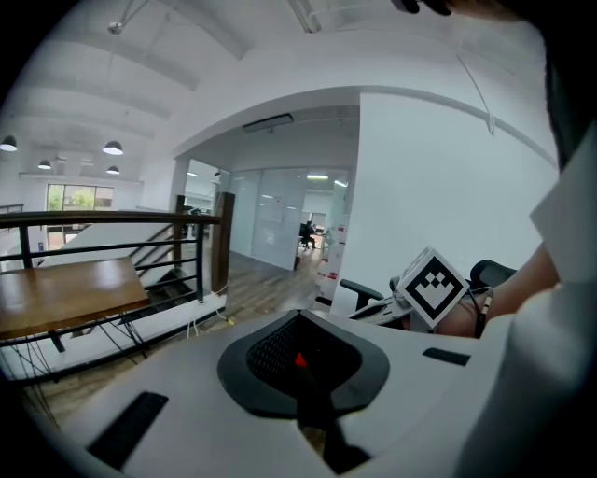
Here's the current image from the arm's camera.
Pick the farther one: point column 350, row 151 or point column 274, row 204.
point column 274, row 204

How far is point column 211, row 322 away from point column 262, row 276 in m?
1.42 meters

What's nearer the camera in this picture, point column 241, row 144 or point column 262, row 276?
point column 262, row 276

Distance of point column 334, row 172 from the lens in m?
2.87 meters

Compare the depth of point column 358, row 263 and point column 211, row 322. Which is farther?
point column 211, row 322

